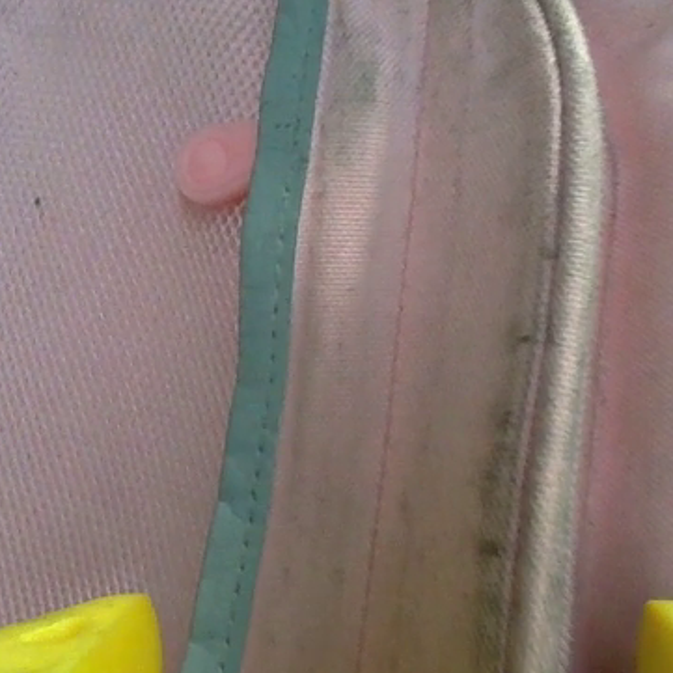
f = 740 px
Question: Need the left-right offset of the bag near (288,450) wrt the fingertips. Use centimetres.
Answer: left by 1.7

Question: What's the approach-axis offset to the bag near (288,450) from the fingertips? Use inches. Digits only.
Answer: 1.3

